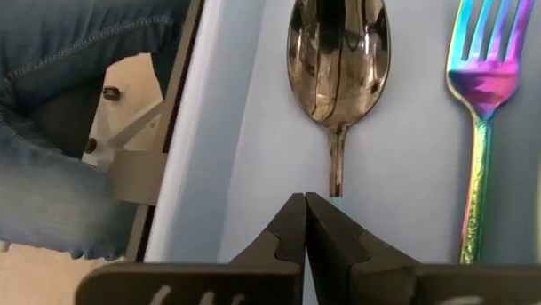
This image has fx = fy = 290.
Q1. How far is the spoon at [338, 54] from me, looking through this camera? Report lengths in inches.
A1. Approximately 4.5 inches.

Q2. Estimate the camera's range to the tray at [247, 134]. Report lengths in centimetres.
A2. About 13.5 centimetres.

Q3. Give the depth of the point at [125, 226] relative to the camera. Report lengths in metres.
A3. 0.416 metres or so.

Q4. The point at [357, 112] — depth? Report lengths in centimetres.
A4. It's roughly 11.8 centimetres from the lens.

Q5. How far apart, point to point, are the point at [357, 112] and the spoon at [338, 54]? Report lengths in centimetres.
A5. Estimated: 2.5 centimetres.

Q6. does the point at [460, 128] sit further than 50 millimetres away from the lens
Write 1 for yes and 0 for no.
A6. 1

